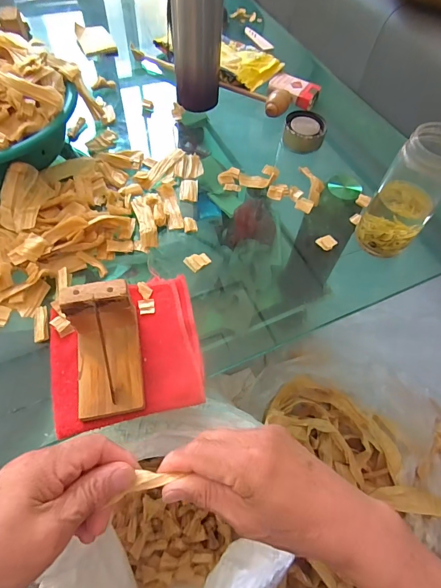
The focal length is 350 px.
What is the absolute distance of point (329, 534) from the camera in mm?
219

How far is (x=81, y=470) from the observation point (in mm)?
237

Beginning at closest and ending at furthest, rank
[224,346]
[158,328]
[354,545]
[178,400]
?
1. [354,545]
2. [178,400]
3. [158,328]
4. [224,346]

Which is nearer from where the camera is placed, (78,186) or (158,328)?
(158,328)

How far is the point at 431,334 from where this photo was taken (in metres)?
0.905

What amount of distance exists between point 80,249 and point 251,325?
1.249 ft

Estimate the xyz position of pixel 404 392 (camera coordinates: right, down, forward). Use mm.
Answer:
(353, 190, 673)

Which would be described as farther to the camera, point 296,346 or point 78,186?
point 296,346

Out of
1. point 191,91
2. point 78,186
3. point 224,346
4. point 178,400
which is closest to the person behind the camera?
point 178,400

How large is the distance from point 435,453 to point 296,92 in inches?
29.30

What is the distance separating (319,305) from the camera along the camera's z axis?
784mm

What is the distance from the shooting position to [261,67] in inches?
24.61

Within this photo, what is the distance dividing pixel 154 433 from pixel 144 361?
0.083 m

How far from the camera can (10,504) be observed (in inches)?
7.93

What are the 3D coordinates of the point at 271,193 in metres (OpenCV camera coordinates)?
(0.073, -0.145, 0.505)

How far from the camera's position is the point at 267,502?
0.223 metres

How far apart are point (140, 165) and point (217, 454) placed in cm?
43.1

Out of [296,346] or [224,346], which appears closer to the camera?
[224,346]

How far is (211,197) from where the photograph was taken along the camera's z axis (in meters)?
0.838

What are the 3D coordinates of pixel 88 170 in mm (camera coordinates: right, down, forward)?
(-187, -175, 499)

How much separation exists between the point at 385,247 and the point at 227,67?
1.395ft

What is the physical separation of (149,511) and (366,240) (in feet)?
1.670

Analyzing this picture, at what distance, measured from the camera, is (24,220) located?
0.423m
